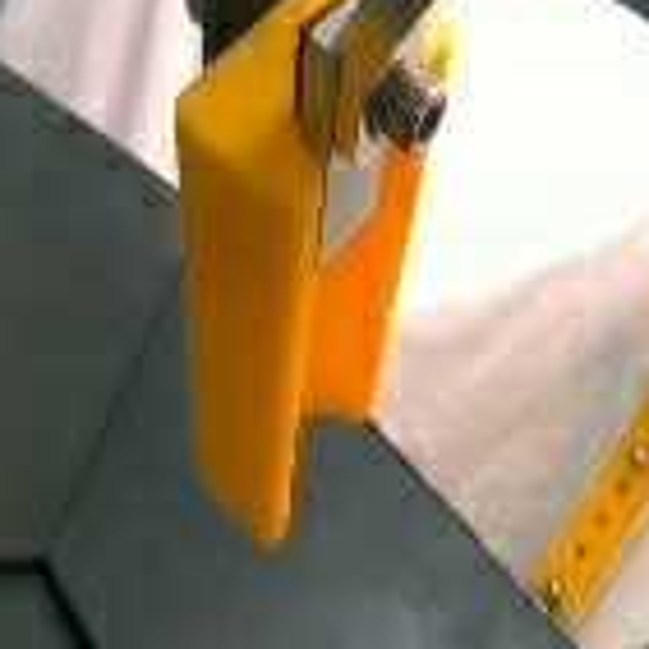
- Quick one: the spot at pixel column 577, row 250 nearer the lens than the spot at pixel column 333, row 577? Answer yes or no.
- no
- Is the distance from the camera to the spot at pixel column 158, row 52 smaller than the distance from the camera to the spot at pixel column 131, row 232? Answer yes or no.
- no
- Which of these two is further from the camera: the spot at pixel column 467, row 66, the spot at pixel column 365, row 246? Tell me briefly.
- Farther: the spot at pixel column 467, row 66
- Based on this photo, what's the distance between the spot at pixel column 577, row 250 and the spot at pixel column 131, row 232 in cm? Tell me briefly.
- Roughly 30.4 cm.
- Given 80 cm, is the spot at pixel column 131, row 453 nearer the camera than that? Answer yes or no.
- yes
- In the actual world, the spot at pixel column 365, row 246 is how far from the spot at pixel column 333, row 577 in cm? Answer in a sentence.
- That's roughly 26.9 cm.
